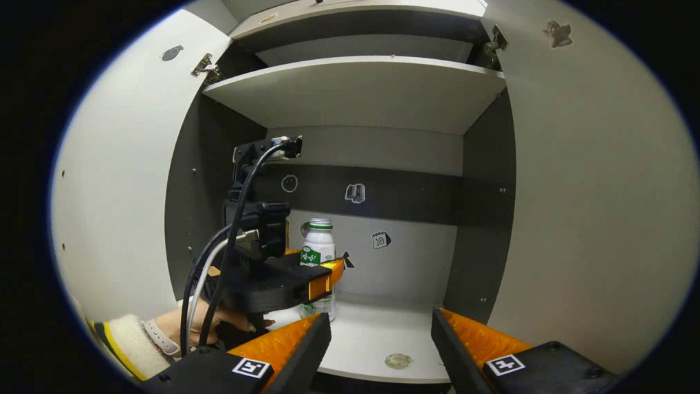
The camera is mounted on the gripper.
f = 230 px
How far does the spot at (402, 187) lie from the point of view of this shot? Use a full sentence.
Along the camera's viewing axis, the spot at (402, 187) is 440 mm out.
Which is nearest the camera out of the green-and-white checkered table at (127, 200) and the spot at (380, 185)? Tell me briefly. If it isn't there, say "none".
none
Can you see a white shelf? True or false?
True.
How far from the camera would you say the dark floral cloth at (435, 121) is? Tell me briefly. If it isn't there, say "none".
none
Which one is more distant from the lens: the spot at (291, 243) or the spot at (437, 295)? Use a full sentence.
Of the two, the spot at (291, 243) and the spot at (437, 295), the farther is the spot at (291, 243).
